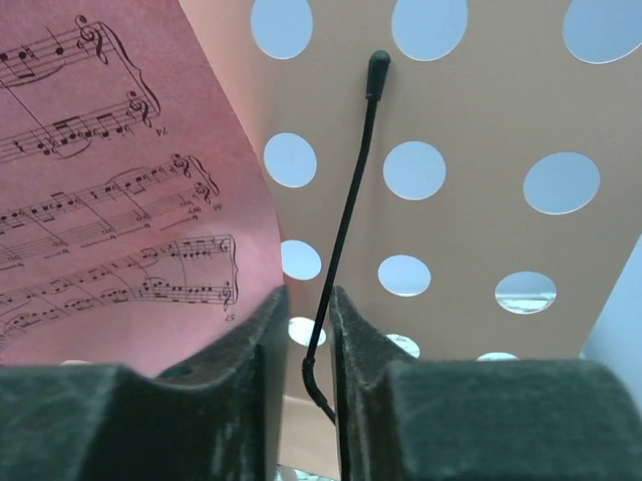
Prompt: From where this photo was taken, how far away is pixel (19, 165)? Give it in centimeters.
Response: 12.8

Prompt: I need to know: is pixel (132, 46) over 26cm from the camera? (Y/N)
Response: N

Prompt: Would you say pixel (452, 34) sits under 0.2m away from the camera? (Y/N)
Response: Y

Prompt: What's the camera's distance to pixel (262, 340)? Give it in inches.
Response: 3.6

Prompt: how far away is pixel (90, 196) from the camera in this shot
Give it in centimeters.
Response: 13.9

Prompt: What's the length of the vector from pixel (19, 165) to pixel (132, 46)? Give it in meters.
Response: 0.056

